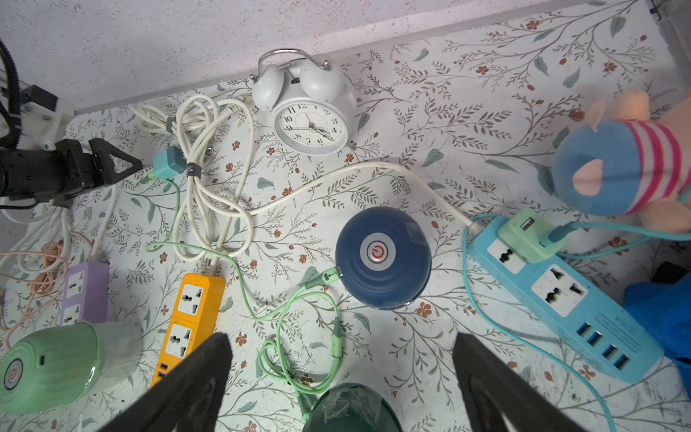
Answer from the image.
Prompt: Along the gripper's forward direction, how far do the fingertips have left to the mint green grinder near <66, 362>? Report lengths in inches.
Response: 5 in

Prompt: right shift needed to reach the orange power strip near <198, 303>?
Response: nope

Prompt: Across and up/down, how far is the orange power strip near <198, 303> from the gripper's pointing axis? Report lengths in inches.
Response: left 8 in and down 6 in

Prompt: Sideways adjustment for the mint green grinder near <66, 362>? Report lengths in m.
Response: left 0.33 m

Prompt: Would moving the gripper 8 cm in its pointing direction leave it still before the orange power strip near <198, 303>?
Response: yep

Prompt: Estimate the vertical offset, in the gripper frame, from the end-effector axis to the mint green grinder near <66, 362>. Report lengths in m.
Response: down 0.19 m

